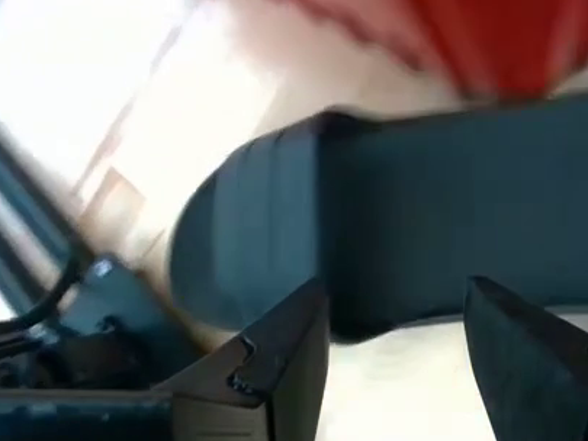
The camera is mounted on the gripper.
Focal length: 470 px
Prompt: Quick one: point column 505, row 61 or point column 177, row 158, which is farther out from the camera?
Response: point column 177, row 158

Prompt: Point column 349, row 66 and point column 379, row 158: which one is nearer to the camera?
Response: point column 379, row 158

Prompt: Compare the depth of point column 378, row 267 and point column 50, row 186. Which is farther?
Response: point column 50, row 186

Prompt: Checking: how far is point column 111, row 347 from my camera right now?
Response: 27.7 cm

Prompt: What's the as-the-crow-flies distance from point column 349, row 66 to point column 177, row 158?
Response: 12.8 cm

